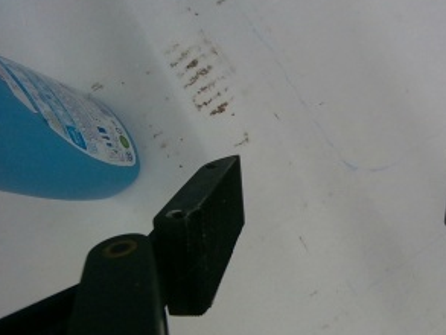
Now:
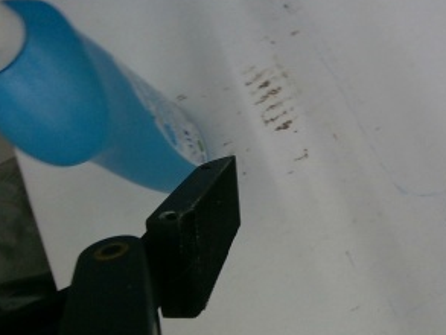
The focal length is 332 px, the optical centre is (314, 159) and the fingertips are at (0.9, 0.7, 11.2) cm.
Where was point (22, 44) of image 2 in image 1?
out of view
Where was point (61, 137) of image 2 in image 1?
out of view
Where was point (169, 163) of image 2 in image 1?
[82, 169]
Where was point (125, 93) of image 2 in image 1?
[0, 97]
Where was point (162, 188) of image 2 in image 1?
[80, 196]
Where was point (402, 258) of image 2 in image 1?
[357, 237]
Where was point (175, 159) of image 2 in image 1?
[89, 163]
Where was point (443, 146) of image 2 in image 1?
[390, 117]
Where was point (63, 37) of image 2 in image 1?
out of view
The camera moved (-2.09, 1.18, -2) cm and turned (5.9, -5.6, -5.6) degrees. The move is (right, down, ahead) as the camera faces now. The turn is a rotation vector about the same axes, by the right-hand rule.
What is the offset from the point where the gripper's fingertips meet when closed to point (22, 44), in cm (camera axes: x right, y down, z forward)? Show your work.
In image 1: out of view, so can't triangulate
Depth by eye: about 13.4 cm
Right of the camera = (x - centre x) * depth / focal length = (22 - 314) * 13.4 / 332 = -11.8 cm
Down from the camera = (y - centre y) * depth / focal length = (44 - 159) * 13.4 / 332 = -4.6 cm
Offset = (right, down, depth) - fingertips = (-11.8, -4.6, 13.4) - (0.9, 0.7, 11.2) = (-12.7, -5.3, 2.2) cm
If I closed now, would that point be between the fingertips? no
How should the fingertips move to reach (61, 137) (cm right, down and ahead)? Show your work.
In image 1: out of view, so can't triangulate
Depth by eye: about 15.1 cm
Right of the camera = (x - centre x) * depth / focal length = (61 - 314) * 15.1 / 332 = -11.5 cm
Down from the camera = (y - centre y) * depth / focal length = (137 - 159) * 15.1 / 332 = -1.0 cm
Offset = (right, down, depth) - fingertips = (-11.5, -1.0, 15.1) - (0.9, 0.7, 11.2) = (-12.4, -1.7, 3.9) cm
If I closed now, would that point be between the fingertips? no
